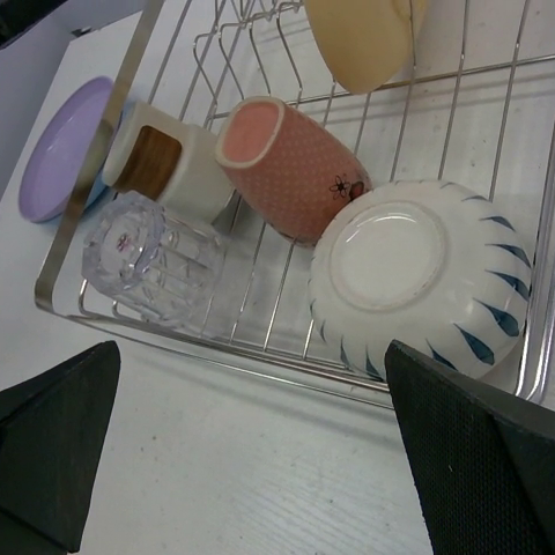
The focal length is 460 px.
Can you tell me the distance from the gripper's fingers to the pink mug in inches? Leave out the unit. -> 4.5
